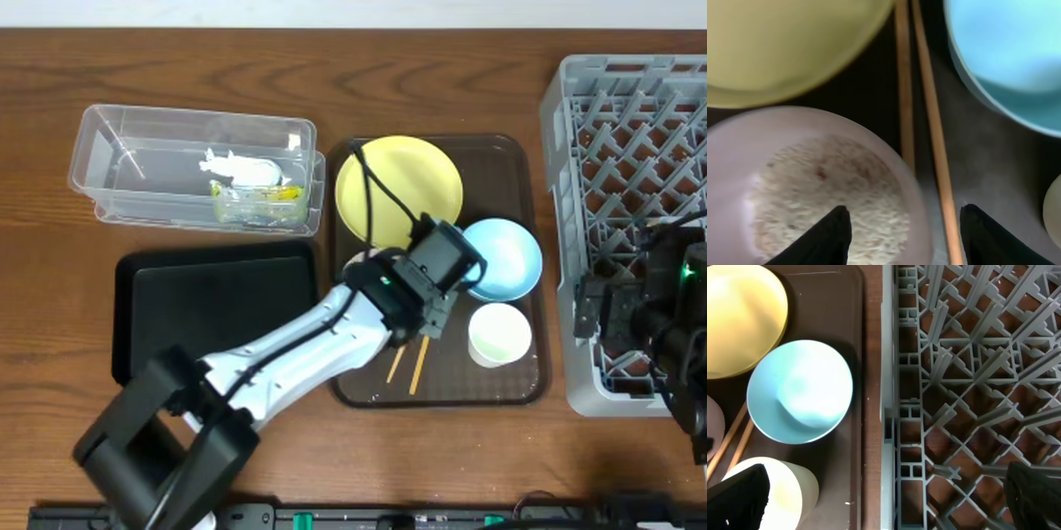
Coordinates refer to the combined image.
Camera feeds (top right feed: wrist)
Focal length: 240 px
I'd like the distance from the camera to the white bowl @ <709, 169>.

~4.9 inches

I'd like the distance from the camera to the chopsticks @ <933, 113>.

~5.6 inches

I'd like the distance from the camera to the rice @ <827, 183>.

~5.3 inches

